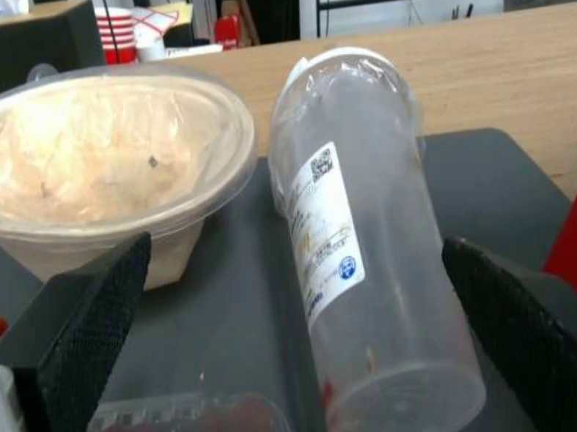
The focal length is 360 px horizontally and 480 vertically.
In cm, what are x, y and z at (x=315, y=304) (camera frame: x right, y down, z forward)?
(1.1, 2.7, 14.7)

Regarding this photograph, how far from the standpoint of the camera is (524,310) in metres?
0.088

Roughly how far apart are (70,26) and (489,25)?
50.7 centimetres

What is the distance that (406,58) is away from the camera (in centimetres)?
42.6

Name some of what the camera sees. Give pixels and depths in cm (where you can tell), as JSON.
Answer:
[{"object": "clear lidded plastic cup", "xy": [366, 255]}, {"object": "shallow beige bowl", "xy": [88, 169], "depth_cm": 26.2}]

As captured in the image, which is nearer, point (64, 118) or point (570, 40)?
point (64, 118)

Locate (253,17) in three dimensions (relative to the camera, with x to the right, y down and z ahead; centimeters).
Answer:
(-22.3, -93.4, 224.0)

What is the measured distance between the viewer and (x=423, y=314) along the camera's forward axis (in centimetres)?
12.8

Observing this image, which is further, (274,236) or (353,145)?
(274,236)

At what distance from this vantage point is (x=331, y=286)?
0.461 feet

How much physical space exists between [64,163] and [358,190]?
0.224m

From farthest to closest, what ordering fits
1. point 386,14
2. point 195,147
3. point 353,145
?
1. point 386,14
2. point 195,147
3. point 353,145

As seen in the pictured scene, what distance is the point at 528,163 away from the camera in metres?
0.279

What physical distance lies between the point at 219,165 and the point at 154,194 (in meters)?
0.074

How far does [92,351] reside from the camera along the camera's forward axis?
8.0 centimetres

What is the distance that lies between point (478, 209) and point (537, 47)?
0.883ft

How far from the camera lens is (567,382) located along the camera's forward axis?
0.077 meters

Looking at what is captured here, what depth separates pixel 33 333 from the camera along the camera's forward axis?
0.070 metres
